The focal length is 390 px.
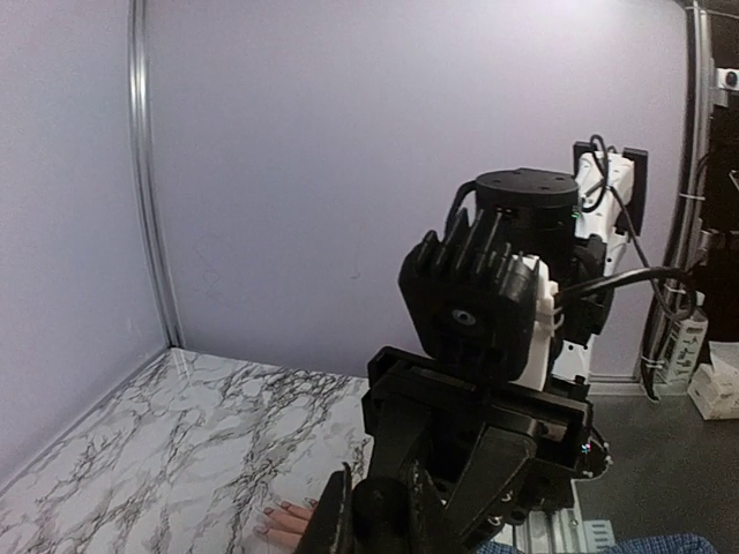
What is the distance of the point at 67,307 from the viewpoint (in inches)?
21.39

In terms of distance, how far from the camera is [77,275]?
0.56 m

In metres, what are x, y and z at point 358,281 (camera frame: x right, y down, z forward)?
(-0.032, -0.007, 0.693)

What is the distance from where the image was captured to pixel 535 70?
50.7 centimetres

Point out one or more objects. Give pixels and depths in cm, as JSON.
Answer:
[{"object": "nails", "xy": [268, 513], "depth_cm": 39.8}]

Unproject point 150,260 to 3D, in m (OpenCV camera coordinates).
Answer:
(-0.492, -0.053, 0.753)

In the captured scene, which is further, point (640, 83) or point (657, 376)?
point (657, 376)

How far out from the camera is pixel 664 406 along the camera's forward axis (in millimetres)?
548

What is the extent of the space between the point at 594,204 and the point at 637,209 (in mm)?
127

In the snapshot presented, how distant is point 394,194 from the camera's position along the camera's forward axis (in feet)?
2.06

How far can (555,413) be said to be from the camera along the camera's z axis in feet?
0.46

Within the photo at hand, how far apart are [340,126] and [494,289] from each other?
0.58 meters

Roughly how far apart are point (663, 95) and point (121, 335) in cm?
109.0

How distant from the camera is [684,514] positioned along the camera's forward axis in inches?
13.47

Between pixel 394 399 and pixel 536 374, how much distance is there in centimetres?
5.9

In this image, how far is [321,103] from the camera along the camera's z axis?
59.8cm

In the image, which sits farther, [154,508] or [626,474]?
[626,474]

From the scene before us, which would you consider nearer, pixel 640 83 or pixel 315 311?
pixel 640 83
